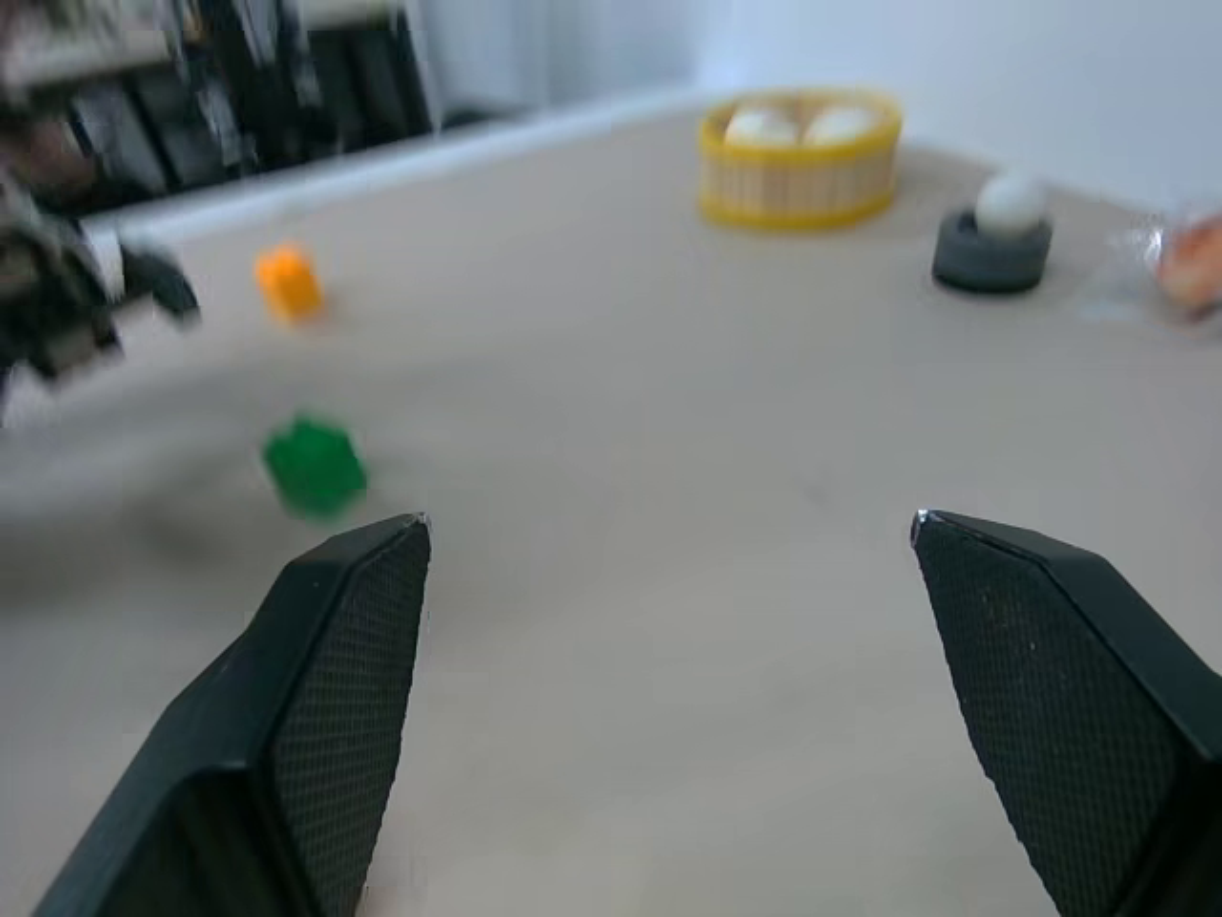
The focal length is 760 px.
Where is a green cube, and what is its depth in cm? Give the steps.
Location: (312, 459)
Edge pixels: (294, 423), (337, 515)
Size in pixels = sqrt((337 - 294)^2 + (515 - 423)^2) = 102 px
Physical size ≈ 4.8 cm
Depth = focal length * physical size / size in pixels = 760 * 4.8 / 102 = 35.8 cm
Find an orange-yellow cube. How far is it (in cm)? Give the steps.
Location: (287, 277)
Edge pixels: (275, 249), (303, 320)
Size in pixels = sqrt((303 - 275)^2 + (320 - 249)^2) = 76 px
Physical size ≈ 5.2 cm
Depth = focal length * physical size / size in pixels = 760 * 5.2 / 76 = 52.0 cm
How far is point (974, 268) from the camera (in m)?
0.438
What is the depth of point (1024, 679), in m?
0.075
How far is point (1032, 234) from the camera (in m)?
0.430
